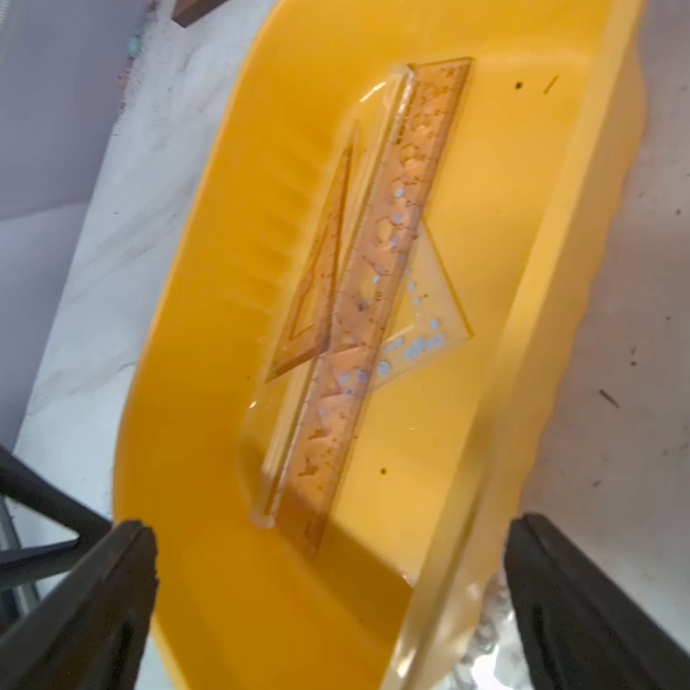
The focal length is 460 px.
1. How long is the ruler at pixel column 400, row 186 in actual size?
about 21.6cm
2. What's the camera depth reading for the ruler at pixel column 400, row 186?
about 21.7cm
